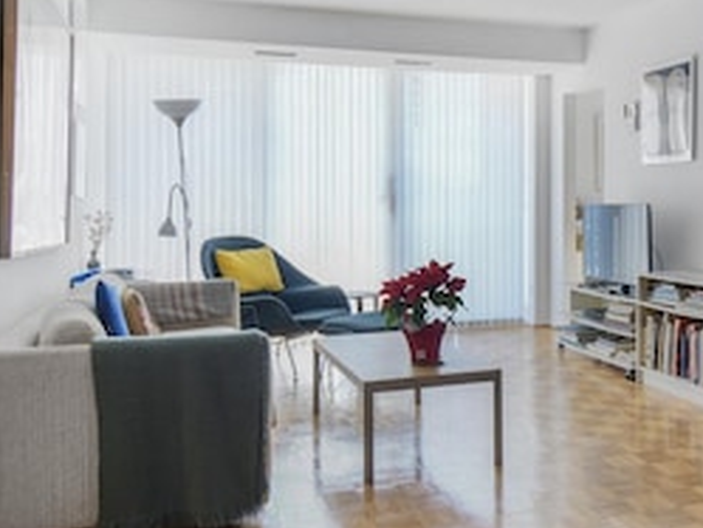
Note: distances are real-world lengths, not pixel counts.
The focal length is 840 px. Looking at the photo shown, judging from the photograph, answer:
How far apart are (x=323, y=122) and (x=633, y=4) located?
2.87 meters

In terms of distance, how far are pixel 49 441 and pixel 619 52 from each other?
4.92 metres

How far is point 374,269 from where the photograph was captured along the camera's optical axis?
7.64m

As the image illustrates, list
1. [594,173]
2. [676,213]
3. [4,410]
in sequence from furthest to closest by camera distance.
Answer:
[594,173] > [676,213] > [4,410]

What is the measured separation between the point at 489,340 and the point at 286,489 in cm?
379

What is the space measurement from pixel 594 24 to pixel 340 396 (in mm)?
3673

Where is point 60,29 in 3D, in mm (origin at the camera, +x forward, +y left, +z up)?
(4421, 1400, 1171)

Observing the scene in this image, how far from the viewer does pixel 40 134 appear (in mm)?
3944

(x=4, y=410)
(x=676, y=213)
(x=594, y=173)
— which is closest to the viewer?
(x=4, y=410)

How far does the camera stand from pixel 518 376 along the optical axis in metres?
5.52

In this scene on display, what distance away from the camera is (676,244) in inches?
211

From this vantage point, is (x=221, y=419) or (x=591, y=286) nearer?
(x=221, y=419)

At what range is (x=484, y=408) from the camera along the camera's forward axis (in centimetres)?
473

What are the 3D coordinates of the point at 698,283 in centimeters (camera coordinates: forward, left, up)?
(447, -196, -11)

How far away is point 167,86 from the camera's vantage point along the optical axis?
23.6ft

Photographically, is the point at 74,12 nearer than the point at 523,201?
Yes

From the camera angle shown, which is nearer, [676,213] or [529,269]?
[676,213]

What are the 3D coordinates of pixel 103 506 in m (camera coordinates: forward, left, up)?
(3.00, 0.79, -0.80)

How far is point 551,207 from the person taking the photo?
7567mm

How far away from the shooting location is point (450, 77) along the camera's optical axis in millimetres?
7615

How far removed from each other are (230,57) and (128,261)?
6.04 feet

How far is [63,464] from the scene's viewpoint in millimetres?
2978

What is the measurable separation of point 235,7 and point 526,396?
3502 millimetres
